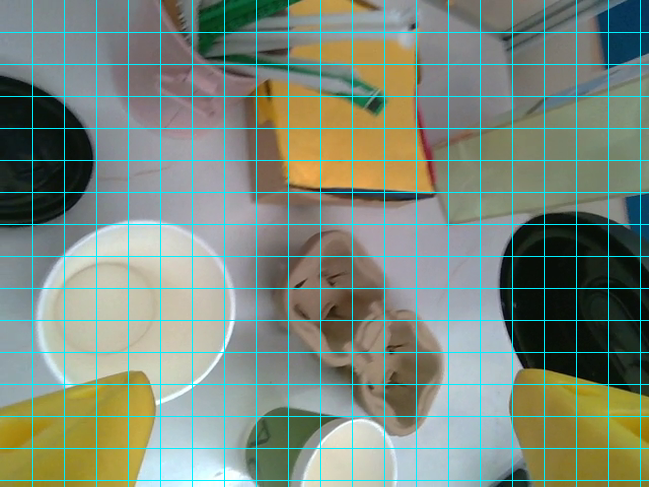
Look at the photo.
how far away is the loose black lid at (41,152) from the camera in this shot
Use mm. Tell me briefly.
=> 255 millimeters, roughly.
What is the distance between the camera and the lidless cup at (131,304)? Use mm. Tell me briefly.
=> Around 280 millimeters.
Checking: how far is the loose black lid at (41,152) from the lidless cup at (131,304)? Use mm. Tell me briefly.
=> Best guess: 115 millimeters.
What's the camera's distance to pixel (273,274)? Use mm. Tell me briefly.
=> I'd estimate 377 millimeters.
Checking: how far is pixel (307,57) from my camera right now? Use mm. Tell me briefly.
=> Approximately 365 millimeters.
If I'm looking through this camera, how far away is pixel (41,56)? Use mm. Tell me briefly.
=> 281 millimeters, roughly.
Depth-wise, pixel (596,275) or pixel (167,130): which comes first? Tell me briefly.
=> It looks like pixel (596,275) is nearer.
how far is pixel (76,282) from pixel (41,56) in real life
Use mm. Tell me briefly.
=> roughly 165 millimeters
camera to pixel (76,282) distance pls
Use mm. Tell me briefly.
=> Roughly 259 millimeters from the viewpoint.
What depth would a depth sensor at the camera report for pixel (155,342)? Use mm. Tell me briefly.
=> Its depth is about 261 millimeters.
